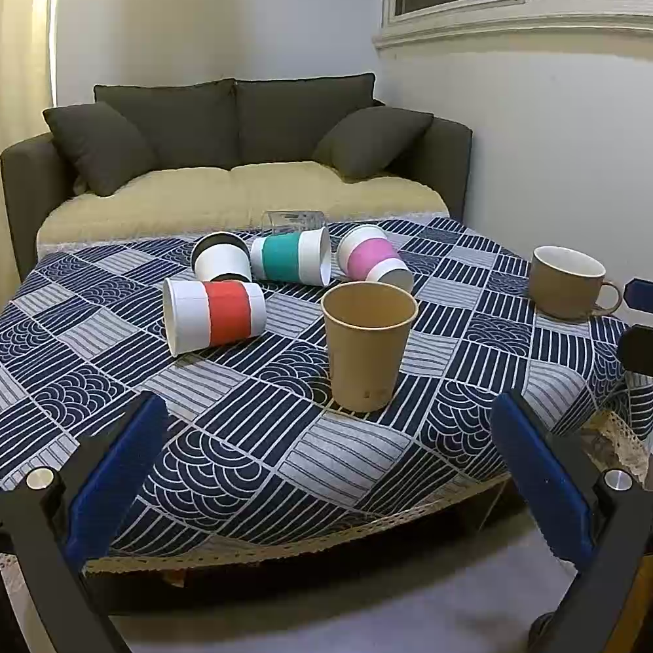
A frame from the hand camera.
> If a detector's box slid from the tan mug onto the red-banded cup seen at (213,315) by mistake, did it slide left or right?
left
> Is the list [the teal-banded cup seen at (292,256), the tan mug] already sorted by image x from smallest to largest, with x growing rightward?
yes
> Is it wrong to say that the black-banded cup seen at (220,257) sits left of the pink-banded cup seen at (373,257) from the camera's point of view?
no
> If you ran a tape measure from the lens to each object, which of the tan mug or the brown paper cup seen at (367,346) would give the larger reading?
the tan mug
> In a frame centered on the pink-banded cup seen at (373,257) with image x pointing right, is the x coordinate of the red-banded cup seen at (213,315) negative or positive?
negative
> If the only one of the pink-banded cup seen at (373,257) and the brown paper cup seen at (367,346) left unmoved is the one nearest the lens, is the brown paper cup seen at (367,346) left unmoved?
yes
